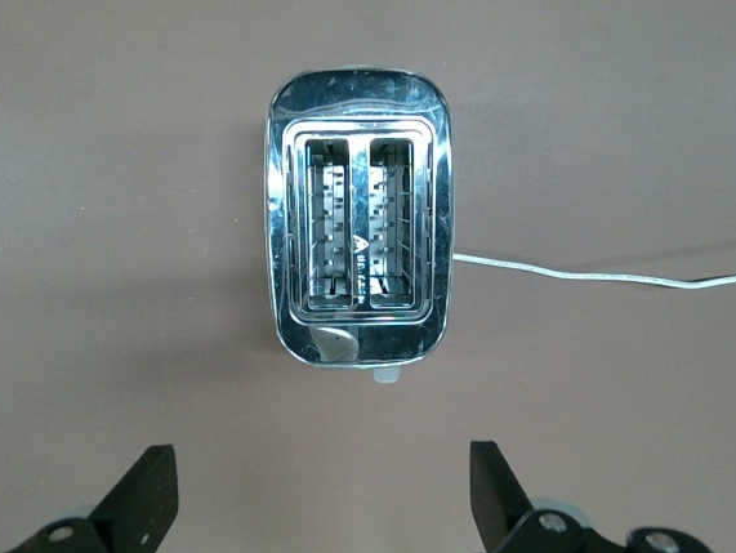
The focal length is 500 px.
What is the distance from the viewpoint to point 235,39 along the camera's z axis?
0.55 m

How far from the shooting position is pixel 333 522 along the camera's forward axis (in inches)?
25.46

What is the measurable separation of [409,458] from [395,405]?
74mm

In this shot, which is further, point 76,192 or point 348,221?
point 76,192

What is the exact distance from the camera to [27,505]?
0.62m

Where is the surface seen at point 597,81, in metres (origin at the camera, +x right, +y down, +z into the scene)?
(0.265, -0.225, 0.576)

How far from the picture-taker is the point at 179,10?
0.54 meters

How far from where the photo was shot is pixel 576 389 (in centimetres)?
63.3

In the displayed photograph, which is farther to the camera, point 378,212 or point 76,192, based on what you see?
point 76,192

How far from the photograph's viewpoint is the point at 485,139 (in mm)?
580

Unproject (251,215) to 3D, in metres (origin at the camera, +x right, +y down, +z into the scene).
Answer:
(-0.136, -0.071, 0.580)

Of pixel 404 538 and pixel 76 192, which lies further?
pixel 404 538

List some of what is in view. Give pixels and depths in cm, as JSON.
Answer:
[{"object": "toaster", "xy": [358, 268], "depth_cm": 41.8}]

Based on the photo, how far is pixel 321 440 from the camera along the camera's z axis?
2.061ft

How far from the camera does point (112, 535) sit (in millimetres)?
115

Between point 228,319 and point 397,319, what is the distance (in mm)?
259

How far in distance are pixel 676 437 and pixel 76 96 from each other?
0.84m

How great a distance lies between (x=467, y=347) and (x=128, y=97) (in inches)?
19.40
